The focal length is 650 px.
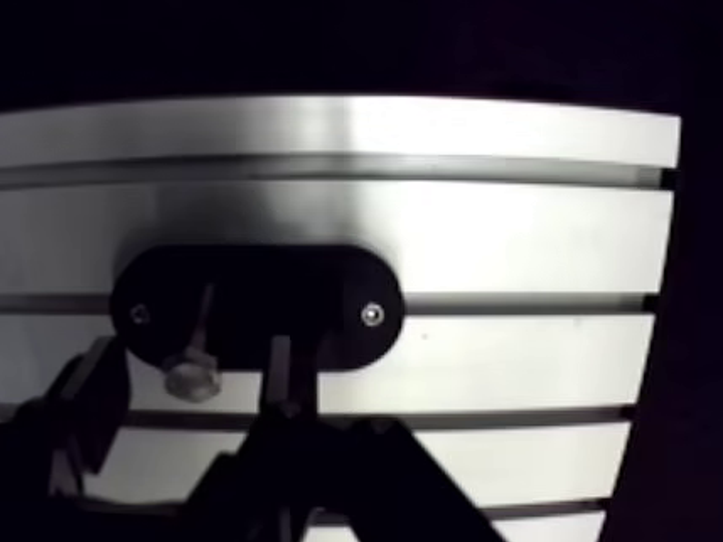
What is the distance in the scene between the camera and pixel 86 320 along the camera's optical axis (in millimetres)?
231

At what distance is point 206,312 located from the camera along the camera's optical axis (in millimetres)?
211

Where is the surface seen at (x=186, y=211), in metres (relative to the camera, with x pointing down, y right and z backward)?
(-0.021, -0.061, -0.219)

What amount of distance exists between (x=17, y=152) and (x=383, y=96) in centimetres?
13.2

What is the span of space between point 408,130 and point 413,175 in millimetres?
17

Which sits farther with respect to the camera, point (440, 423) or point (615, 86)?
point (440, 423)

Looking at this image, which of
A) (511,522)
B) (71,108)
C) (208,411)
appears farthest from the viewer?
(511,522)

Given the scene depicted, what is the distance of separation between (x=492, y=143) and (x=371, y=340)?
80 millimetres

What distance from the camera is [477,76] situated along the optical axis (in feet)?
0.691

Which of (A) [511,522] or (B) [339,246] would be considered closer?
(B) [339,246]

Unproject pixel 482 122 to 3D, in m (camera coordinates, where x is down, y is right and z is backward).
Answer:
(-0.051, 0.042, -0.214)

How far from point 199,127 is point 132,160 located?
0.029m

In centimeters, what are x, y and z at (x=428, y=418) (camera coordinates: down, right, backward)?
(5.9, 2.8, -25.7)

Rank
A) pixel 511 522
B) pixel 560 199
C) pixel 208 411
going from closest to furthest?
pixel 560 199, pixel 208 411, pixel 511 522

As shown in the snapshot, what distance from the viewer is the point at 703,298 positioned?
0.792 feet

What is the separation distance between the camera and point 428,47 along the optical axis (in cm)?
20.7

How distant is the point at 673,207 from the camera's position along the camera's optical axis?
8.99 inches

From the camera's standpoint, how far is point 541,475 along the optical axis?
0.263 m

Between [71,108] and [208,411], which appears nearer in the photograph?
[71,108]

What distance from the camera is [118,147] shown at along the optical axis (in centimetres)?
20.9

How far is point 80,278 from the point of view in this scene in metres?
0.224

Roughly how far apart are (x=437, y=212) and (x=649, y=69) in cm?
9.7
